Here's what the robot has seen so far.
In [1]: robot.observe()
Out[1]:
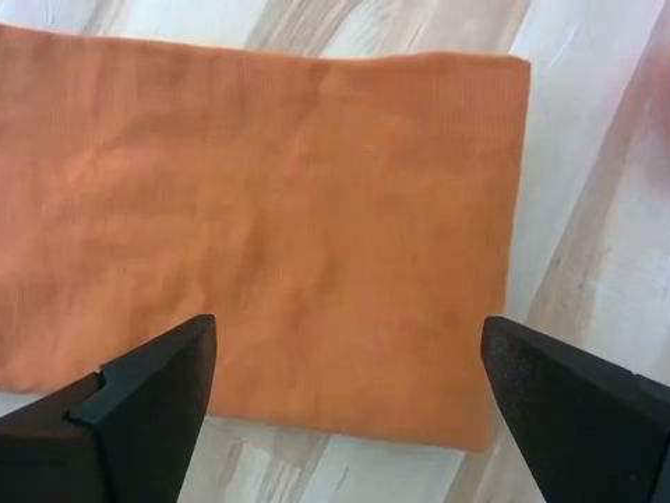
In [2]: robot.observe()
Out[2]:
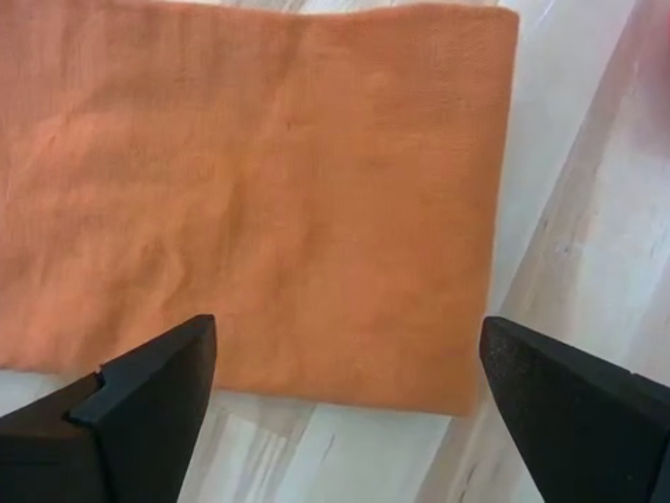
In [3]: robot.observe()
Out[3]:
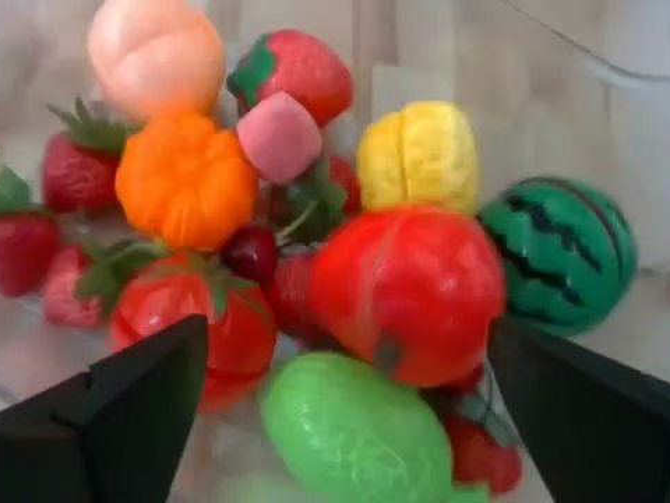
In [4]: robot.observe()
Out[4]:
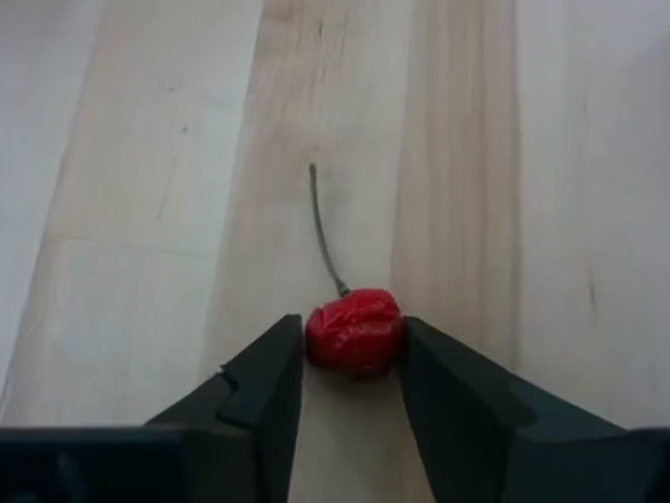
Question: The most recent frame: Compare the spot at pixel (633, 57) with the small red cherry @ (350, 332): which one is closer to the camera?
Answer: The small red cherry @ (350, 332).

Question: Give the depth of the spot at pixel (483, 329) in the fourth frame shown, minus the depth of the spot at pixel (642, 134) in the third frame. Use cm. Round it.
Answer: -14 cm.

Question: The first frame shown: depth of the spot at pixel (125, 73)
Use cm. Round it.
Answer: 15 cm.

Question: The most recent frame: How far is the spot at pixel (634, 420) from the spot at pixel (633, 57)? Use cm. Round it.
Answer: 10 cm.

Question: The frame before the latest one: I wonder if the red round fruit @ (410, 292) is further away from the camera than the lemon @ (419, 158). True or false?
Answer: False.

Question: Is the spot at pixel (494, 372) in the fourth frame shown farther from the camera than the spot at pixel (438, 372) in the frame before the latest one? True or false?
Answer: False.

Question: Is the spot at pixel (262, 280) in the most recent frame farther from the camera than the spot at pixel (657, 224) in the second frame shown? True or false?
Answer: False.

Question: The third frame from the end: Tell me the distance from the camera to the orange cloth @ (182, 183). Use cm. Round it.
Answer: 14 cm.

